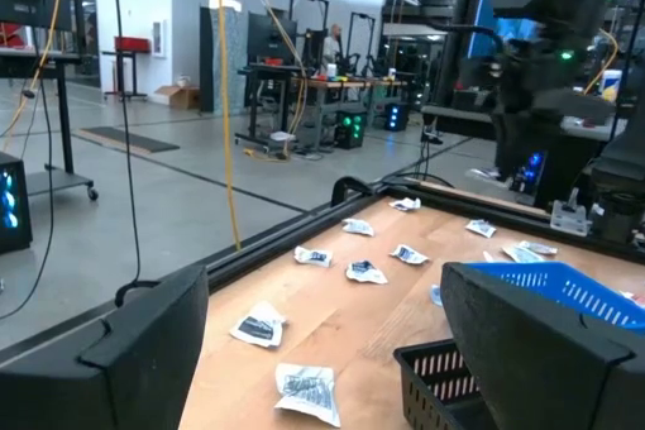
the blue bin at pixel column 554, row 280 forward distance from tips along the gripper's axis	28 centimetres
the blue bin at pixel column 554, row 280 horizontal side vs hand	right
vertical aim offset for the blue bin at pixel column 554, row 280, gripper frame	17 centimetres down
